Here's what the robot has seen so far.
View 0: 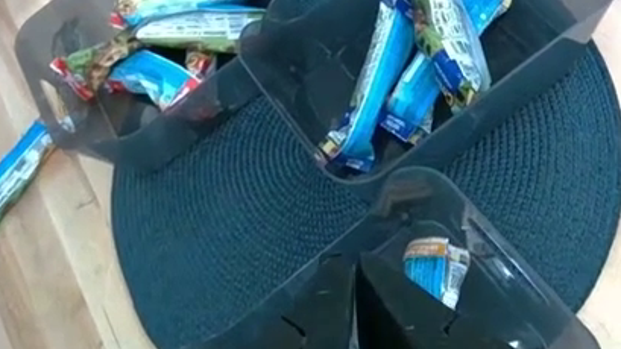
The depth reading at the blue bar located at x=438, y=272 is 288 millimetres.
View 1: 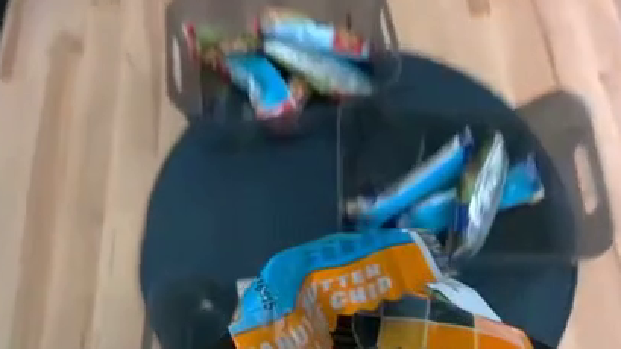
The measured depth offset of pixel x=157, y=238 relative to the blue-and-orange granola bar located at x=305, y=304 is 366 millimetres.
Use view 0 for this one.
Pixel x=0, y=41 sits 521 millimetres from the camera.
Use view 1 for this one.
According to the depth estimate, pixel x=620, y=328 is 391 millimetres from the camera.
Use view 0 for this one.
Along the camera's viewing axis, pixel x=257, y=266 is 351 millimetres out.
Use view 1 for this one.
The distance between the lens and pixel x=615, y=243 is 420 millimetres.
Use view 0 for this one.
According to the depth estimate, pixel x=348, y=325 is 71 millimetres from the camera.
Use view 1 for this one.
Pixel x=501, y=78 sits 496 millimetres from the camera.
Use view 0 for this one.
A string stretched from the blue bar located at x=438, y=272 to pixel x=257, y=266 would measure 129 millimetres.
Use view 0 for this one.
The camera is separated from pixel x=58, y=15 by 404 millimetres.
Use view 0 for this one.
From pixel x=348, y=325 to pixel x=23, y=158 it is 443 millimetres.
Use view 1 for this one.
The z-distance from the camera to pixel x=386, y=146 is 446 millimetres.
